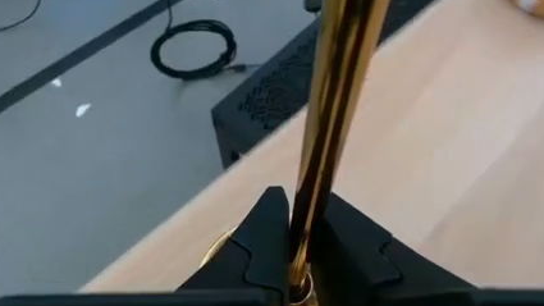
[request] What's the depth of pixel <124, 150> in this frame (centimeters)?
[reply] Approximately 133.4 cm
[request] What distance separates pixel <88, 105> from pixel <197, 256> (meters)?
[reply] Approximately 1.387 m
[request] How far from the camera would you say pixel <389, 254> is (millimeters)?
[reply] Approximately 70 mm
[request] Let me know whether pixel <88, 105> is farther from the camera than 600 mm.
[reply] Yes
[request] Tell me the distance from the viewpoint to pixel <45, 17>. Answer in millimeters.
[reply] Approximately 1619 mm
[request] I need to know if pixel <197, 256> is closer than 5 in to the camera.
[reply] No
